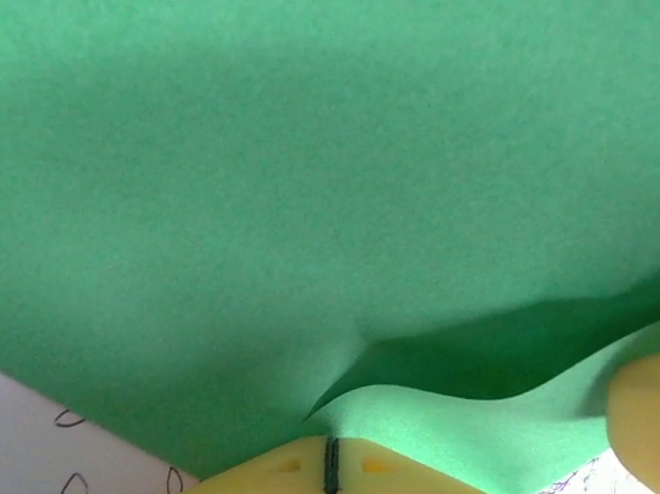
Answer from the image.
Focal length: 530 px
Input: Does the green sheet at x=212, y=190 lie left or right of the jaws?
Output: left
